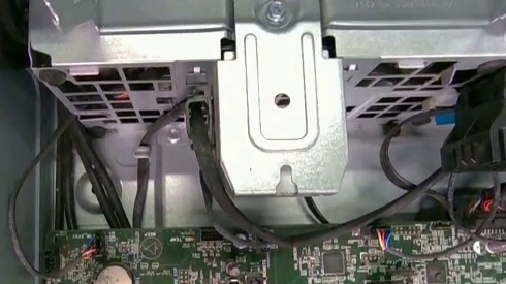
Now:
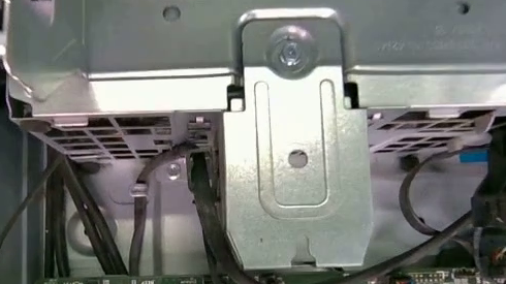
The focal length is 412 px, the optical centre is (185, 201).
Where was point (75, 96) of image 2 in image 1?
[89, 48]
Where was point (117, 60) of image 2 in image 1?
[125, 16]
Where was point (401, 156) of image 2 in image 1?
[383, 122]
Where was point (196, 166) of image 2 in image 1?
[194, 114]
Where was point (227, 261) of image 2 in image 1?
[221, 195]
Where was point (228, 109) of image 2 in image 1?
[222, 59]
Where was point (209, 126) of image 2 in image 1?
[205, 79]
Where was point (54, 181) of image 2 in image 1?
[63, 144]
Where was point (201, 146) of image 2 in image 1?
[199, 98]
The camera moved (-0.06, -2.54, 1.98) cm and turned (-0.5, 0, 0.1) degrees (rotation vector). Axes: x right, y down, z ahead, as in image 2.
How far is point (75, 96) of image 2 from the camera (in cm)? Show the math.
Same point in image 1: (89, 48)
Lens distortion: small
Corrected for the turn = (89, 48) rotated by (0.5, 0, -0.1) degrees = (88, 44)
Parallax in y = 44 - 96 = -52 px
Pixels from centre = 44 - 201 = -157 px
Depth = (focal length * move down - pixels from centre * move ahead) / parallax = (412 * (-2.54) - (-157) * 1.98) / (-52) = (-1046.48 - (-310.86)) / (-52) = -735.62 / (-52) = 14.1 cm
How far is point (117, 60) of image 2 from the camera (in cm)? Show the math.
Same point in image 1: (125, 16)
Lens distortion: small
Corrected for the turn = (125, 16) rotated by (0.5, 0, -0.1) degrees = (124, 12)
Parallax in y = 12 - 60 = -48 px
Pixels from centre = 12 - 201 = -189 px
Depth = (focal length * move down - pixels from centre * move ahead) / parallax = (412 * (-2.54) - (-189) * 1.98) / (-48) = (-1046.48 - (-374.22)) / (-48) = -672.26 / (-48) = 14.0 cm
